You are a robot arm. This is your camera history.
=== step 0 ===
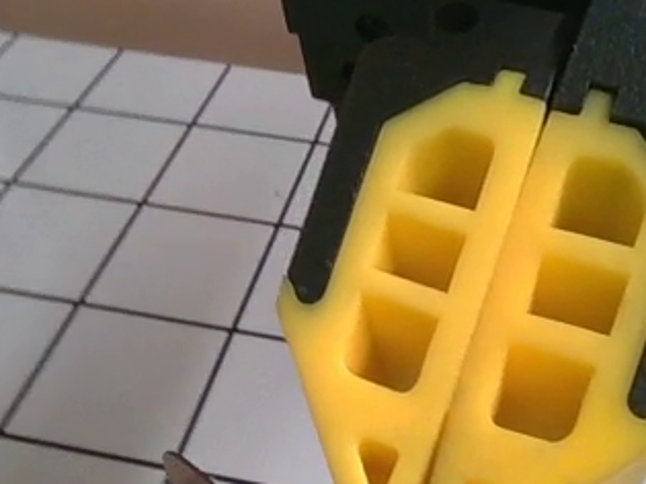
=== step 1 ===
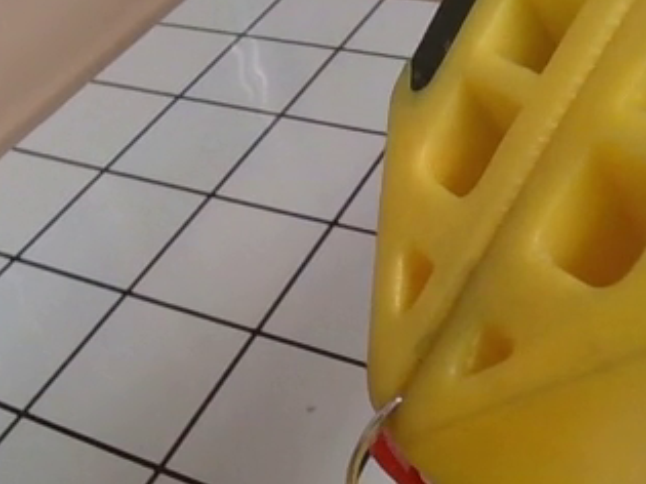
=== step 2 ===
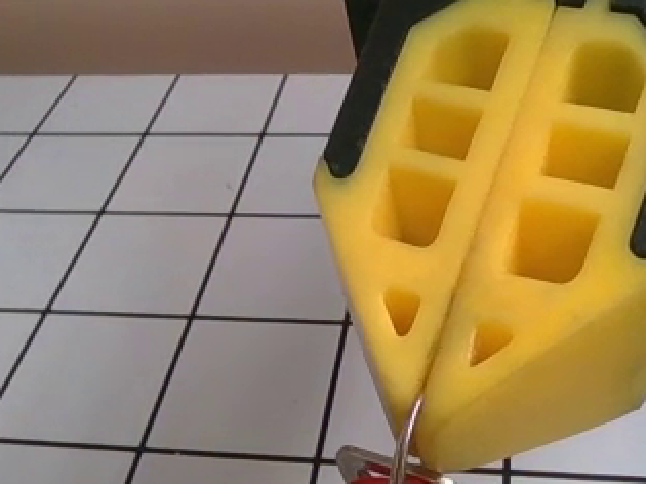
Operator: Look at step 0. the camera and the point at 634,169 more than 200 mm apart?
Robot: No.
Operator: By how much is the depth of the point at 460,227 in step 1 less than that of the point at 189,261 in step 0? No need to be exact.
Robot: 470 mm.
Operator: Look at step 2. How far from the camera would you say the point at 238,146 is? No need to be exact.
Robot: Approx. 659 mm.
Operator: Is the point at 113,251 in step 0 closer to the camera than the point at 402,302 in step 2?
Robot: No.
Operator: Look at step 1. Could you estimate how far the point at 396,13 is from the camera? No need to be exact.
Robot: Approx. 738 mm.
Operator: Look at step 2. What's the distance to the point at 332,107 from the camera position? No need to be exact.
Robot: Approx. 683 mm.
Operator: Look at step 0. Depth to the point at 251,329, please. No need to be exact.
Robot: Approx. 499 mm.
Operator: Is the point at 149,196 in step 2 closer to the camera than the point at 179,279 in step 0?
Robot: No.
